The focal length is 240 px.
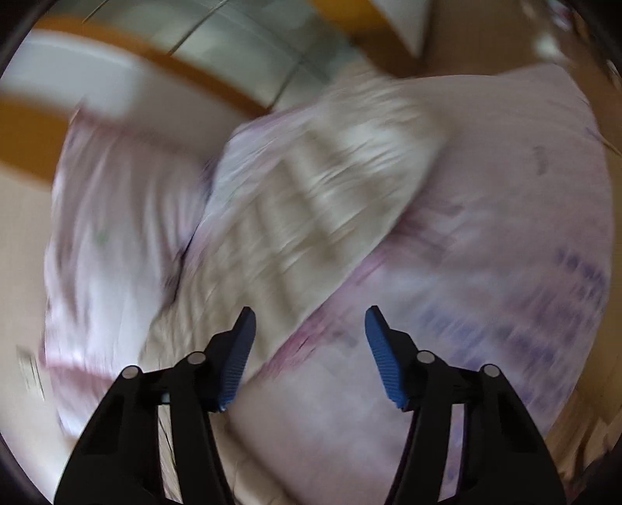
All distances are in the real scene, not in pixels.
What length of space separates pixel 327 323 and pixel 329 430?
3.18 inches

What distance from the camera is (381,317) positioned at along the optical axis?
4.12 inches

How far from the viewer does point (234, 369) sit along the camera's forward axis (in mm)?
82

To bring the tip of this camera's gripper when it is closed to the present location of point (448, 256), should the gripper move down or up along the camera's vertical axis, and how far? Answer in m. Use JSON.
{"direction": "up", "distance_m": 0.035}

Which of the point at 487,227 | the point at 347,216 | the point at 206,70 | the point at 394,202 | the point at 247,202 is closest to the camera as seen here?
the point at 487,227

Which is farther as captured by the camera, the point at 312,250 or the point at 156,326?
the point at 156,326

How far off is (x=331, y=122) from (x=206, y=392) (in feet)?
0.82

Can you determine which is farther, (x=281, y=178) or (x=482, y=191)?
(x=281, y=178)

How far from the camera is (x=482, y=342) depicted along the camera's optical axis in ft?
0.29

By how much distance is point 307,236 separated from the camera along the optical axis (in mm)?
200

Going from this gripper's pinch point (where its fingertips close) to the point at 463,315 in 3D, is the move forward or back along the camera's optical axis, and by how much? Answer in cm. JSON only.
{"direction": "back", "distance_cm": 2.9}

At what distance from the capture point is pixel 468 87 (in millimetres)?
119

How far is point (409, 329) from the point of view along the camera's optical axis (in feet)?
0.39

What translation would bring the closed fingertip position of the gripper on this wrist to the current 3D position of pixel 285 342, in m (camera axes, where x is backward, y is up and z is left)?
(-0.056, -0.035, 0.021)

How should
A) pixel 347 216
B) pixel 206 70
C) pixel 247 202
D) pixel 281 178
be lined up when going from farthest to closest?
pixel 206 70
pixel 247 202
pixel 281 178
pixel 347 216

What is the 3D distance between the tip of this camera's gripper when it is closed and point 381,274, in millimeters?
52

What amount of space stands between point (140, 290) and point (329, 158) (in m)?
0.36

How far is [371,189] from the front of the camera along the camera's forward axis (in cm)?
16.2

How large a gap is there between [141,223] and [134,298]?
0.421 feet

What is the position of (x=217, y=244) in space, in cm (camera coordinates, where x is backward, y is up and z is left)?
(-33.9, 1.4, 13.9)

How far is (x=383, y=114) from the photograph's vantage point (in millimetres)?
172

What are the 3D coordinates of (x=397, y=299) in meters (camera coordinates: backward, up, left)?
(-0.132, -0.027, -0.051)

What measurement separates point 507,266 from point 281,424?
199 mm

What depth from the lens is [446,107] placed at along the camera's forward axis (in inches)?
5.21

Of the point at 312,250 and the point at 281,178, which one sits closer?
the point at 312,250

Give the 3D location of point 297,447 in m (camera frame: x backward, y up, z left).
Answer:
(-0.145, -0.155, 0.010)

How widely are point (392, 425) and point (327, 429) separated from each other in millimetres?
51
